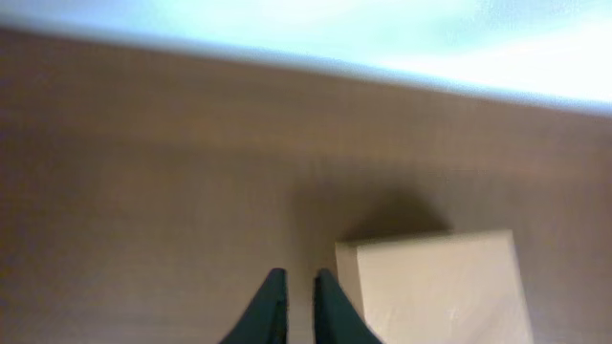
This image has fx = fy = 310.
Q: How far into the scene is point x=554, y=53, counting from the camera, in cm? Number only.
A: 43.8
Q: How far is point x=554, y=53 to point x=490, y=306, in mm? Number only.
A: 363
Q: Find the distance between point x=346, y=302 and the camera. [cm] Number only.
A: 7.1
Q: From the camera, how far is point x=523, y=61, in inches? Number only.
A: 18.2
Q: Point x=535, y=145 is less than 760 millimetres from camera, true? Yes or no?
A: Yes.
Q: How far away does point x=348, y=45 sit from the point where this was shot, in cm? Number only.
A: 45.6
